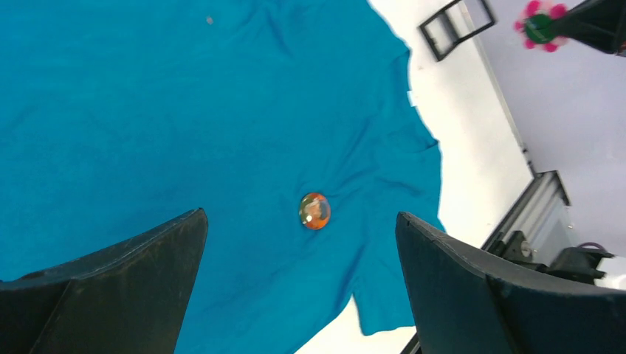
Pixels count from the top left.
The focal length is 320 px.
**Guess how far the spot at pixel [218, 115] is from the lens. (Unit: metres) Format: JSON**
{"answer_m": 0.342}

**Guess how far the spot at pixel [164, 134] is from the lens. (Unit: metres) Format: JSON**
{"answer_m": 0.313}

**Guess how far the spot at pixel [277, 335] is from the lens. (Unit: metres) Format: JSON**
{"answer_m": 0.347}

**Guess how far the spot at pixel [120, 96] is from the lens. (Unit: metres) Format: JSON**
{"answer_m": 0.296}

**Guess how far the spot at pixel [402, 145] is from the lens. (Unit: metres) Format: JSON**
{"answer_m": 0.470}

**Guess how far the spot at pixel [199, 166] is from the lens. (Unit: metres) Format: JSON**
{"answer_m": 0.326}

